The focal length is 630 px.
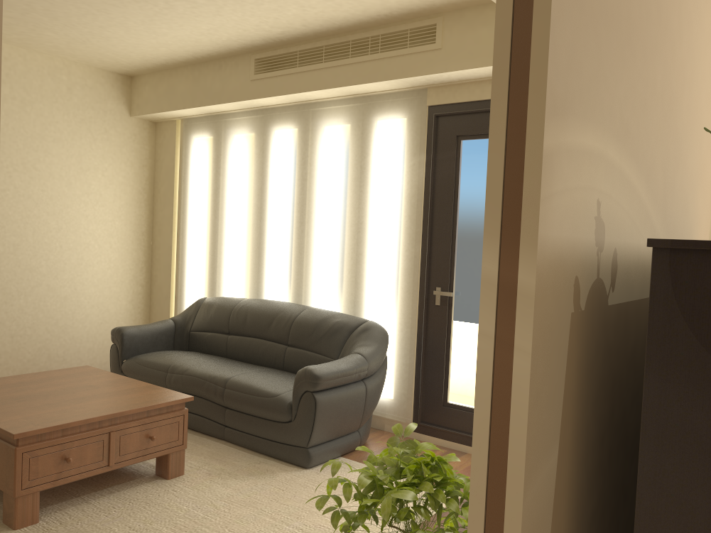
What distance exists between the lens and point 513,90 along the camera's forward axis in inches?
46.8

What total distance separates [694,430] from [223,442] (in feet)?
12.0

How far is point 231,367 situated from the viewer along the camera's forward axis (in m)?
4.68

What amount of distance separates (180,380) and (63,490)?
50.6 inches

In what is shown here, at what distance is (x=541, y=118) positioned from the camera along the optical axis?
116 centimetres

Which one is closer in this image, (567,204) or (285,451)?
(567,204)

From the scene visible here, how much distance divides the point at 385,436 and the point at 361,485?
3.20 metres

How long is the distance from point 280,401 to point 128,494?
3.44 feet

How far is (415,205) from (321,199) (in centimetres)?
92

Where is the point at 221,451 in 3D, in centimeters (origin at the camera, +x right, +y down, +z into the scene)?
(-90, 124, 424)

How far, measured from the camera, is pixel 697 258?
1.22 m

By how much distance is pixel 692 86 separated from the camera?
223 centimetres

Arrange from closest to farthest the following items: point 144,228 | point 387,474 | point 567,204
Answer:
point 567,204, point 387,474, point 144,228

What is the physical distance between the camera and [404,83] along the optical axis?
4518 mm

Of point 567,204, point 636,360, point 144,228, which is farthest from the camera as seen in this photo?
point 144,228

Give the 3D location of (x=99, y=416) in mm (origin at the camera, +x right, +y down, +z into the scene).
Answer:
(-1338, 784, 3294)

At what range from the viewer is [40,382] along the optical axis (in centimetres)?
393

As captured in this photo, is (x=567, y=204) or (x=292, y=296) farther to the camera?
(x=292, y=296)

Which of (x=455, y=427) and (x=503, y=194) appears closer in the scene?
(x=503, y=194)

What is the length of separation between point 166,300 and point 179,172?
1327 millimetres

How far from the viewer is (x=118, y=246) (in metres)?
6.35

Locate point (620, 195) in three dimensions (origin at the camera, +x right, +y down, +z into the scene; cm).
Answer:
(67, -18, 158)

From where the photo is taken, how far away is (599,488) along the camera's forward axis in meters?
1.60
